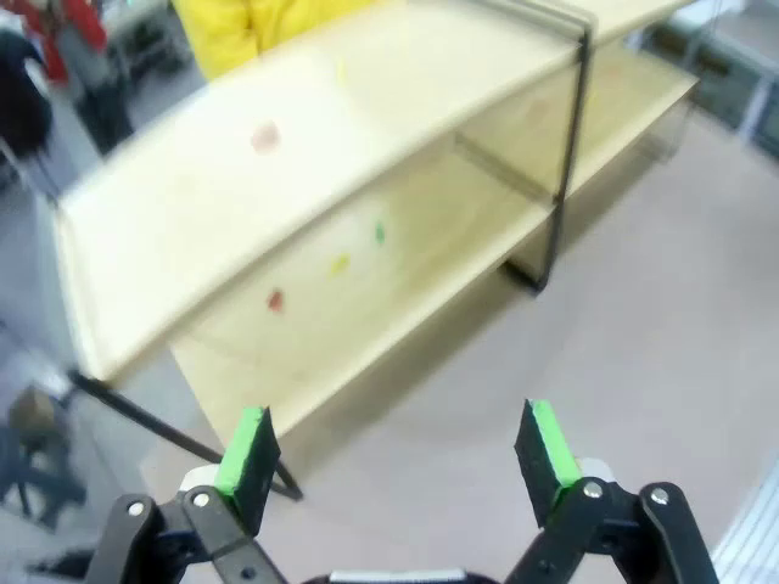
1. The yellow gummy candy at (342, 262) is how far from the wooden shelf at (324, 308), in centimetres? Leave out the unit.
5
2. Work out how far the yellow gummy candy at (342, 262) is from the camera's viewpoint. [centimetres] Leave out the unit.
45
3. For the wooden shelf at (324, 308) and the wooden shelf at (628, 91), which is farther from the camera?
wooden shelf at (628, 91)
